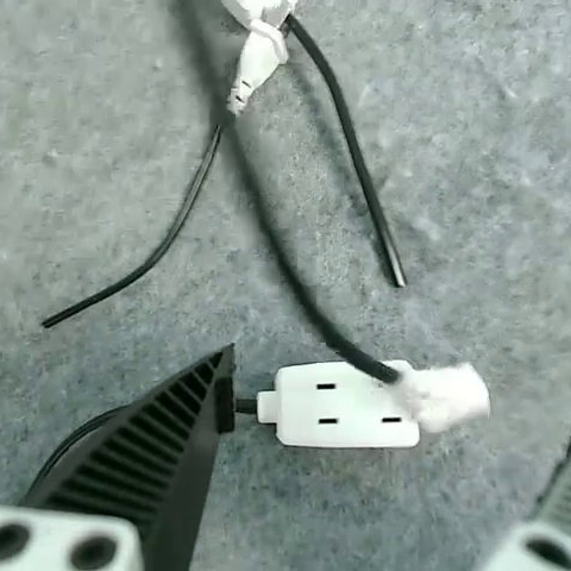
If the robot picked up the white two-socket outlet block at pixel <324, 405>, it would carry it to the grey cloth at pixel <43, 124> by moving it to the left in the frame.
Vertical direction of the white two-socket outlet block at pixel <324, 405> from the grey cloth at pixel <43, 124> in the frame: down
